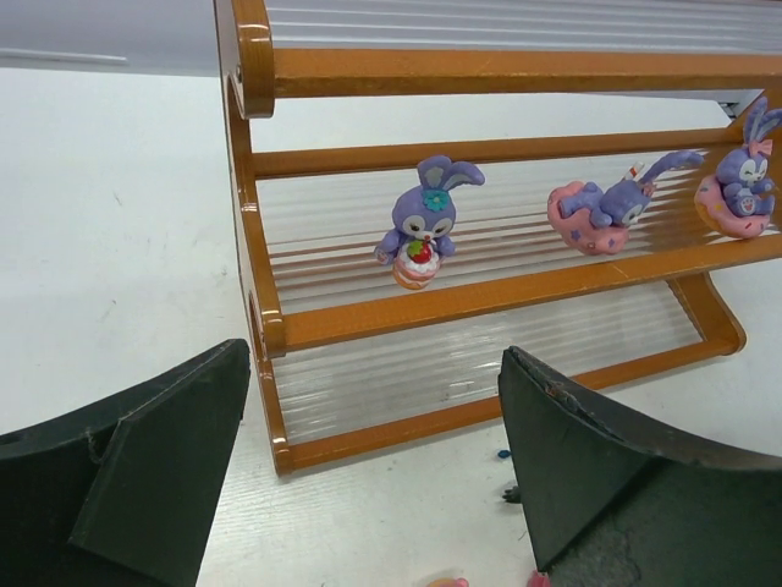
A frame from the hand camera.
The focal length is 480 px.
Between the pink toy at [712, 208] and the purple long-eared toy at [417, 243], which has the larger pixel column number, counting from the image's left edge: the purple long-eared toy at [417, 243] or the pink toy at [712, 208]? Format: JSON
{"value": "the pink toy"}
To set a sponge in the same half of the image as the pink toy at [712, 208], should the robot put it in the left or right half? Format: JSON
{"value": "right"}
